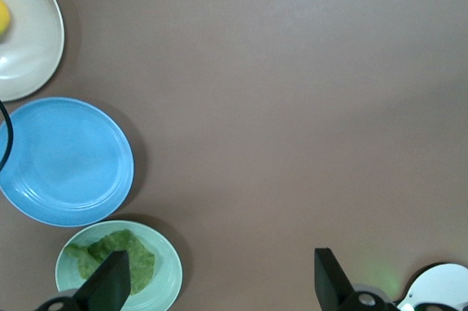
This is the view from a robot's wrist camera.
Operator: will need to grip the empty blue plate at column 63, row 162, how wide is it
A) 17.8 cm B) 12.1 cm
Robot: A
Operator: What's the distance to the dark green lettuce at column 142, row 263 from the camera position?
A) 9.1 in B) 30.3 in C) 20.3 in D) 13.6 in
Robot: C
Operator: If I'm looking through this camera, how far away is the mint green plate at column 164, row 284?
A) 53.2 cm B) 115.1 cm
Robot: A
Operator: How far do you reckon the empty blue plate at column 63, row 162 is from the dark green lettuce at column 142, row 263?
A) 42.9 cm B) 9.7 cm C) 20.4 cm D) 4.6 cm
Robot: C
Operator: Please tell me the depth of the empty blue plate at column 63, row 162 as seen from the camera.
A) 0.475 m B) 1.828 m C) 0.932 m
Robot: A
